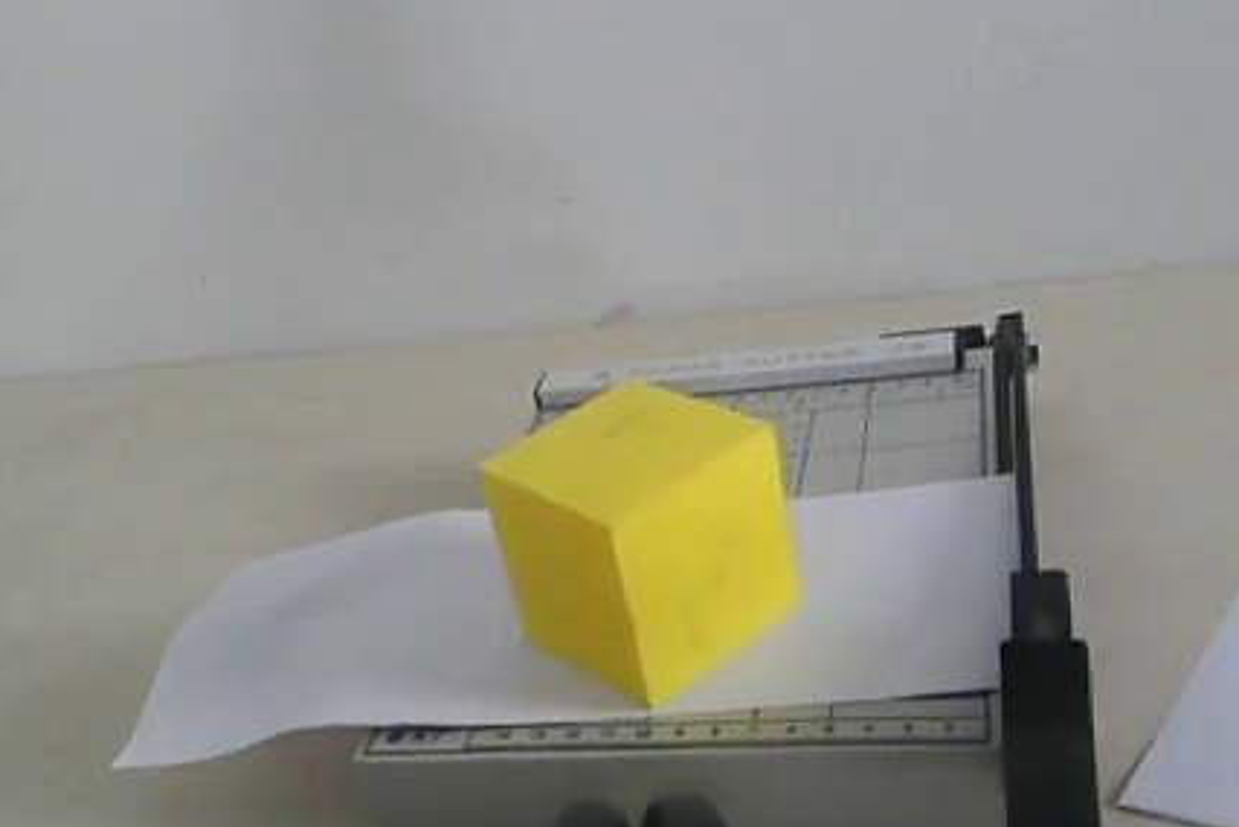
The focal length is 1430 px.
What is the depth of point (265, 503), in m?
0.639
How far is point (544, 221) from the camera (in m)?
0.700
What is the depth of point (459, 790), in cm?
40.2
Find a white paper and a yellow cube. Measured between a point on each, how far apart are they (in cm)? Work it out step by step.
White paper: at (1205, 773), depth ≈ 38.4 cm
Yellow cube: at (642, 506), depth ≈ 36.9 cm
Offset in the image plane ≈ 16.6 cm
Depth offset = 38.4 − 36.9 = 1.5 cm
Total distance = √(offset in the image plane² + depth offset²) = √(16.6² + 1.5²) = 16.7 cm
